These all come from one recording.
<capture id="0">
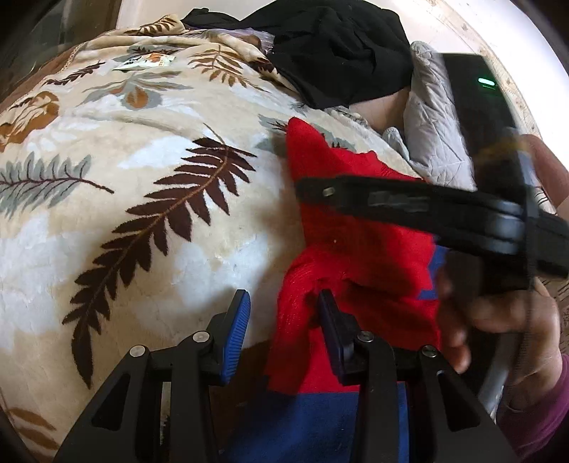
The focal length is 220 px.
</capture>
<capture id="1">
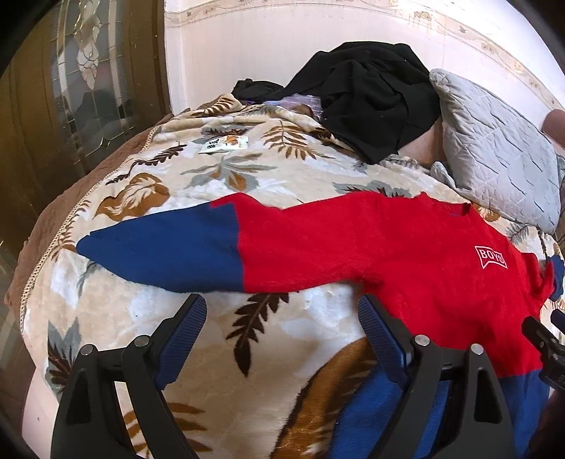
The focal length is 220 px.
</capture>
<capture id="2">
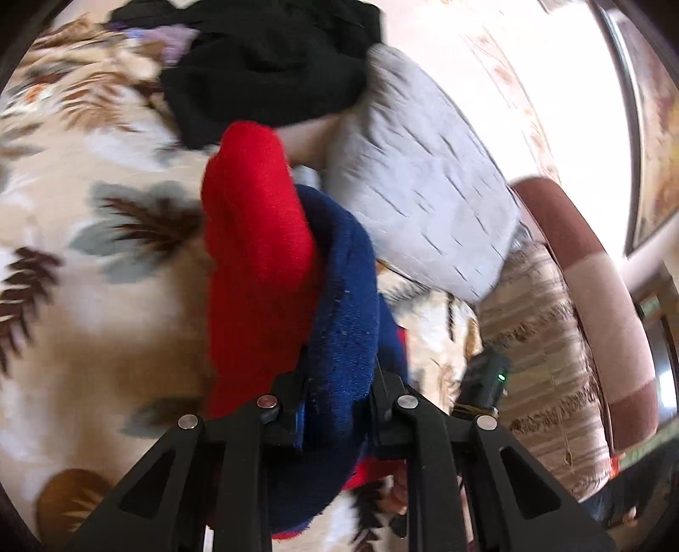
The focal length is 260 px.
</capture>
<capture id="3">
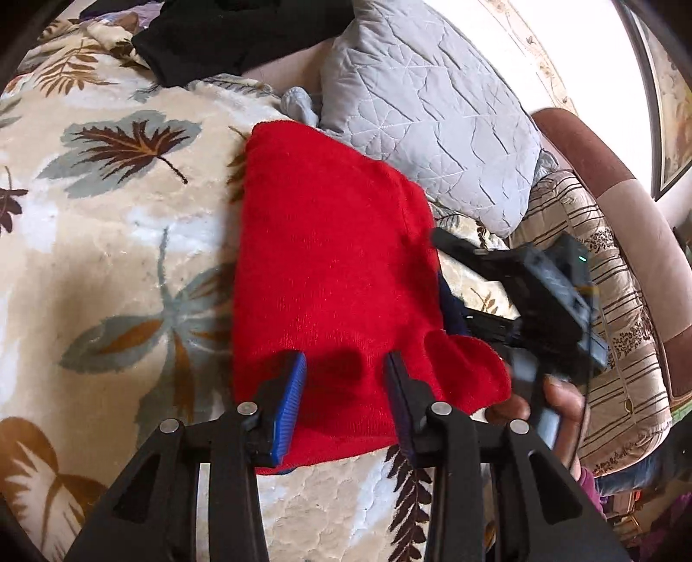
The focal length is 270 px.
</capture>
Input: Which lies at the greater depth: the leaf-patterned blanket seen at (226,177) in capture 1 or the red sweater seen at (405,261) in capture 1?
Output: leaf-patterned blanket
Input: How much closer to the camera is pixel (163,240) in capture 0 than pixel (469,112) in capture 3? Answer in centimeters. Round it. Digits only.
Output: 23
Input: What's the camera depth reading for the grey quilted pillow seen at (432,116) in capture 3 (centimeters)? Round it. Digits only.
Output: 32
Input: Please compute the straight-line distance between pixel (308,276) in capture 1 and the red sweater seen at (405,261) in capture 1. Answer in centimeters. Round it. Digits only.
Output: 12
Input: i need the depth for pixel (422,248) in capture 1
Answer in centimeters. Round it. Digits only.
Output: 24
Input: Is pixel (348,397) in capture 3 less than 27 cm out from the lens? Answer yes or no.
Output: Yes
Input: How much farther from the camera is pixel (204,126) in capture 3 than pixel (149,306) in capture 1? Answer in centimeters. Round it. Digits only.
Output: 3
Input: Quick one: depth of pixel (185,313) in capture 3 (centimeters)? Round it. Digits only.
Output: 14
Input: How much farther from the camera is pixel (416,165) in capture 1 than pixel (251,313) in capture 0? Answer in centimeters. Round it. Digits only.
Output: 32
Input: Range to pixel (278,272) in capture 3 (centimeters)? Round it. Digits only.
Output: 14
